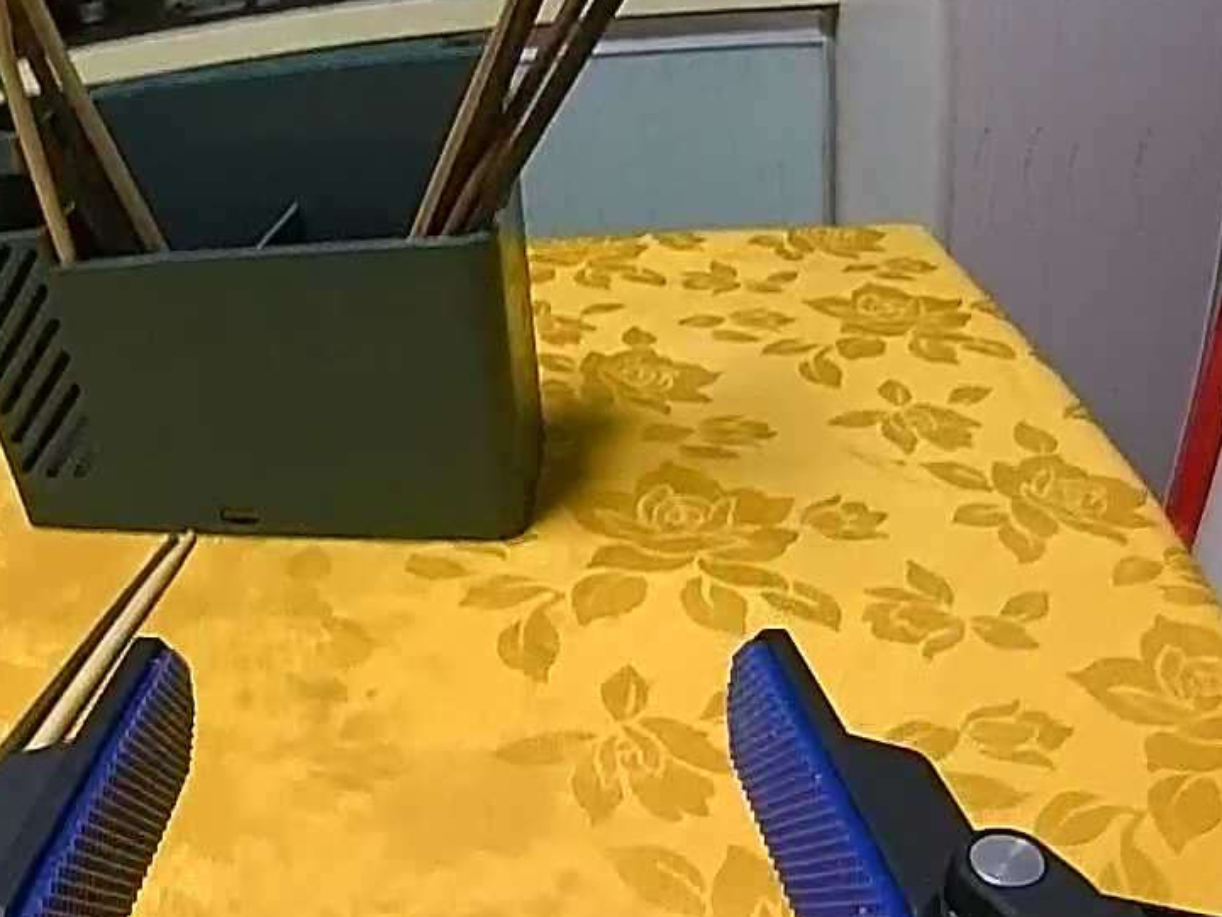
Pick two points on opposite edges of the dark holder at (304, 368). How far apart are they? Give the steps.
Physical size ≈ 16.9 cm
Edge pixels: (204, 70), (256, 531)
Apparent size = sqrt((256 - 204)^2 + (531 - 70)^2) = 464 px
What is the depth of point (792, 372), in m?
0.451
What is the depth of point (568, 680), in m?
0.301
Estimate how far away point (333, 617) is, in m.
0.339
